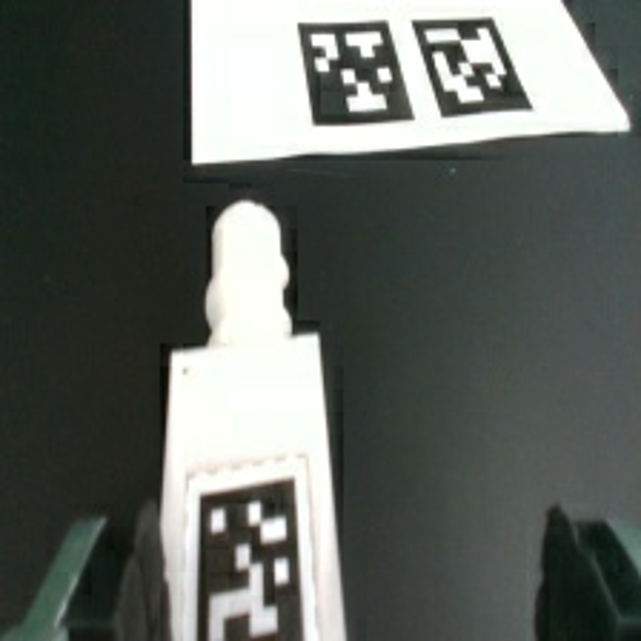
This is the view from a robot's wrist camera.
> Tell me which of the spot at (93, 87) and the spot at (90, 316) sits nearer to the lens.
spot at (90, 316)
> Estimate how far from the lens the spot at (104, 422) is. Use centimetres. Leave out the unit.
13.6
> is the spot at (576, 241) closer than 10cm to the camera
Answer yes or no.
no
> The spot at (250, 67) is how far from the spot at (104, 422) in centimetres? Leave out the unit.
11.6
> Say the depth of the spot at (250, 67). Use centimetres. Leave out the unit.
21.1
> Distance of the spot at (284, 115) from the lens in centimetres? Leave out the unit.
20.0
> Work out how far the spot at (479, 72) is from the camera's viewpoint. Use centimetres. Leave out the unit.
22.6
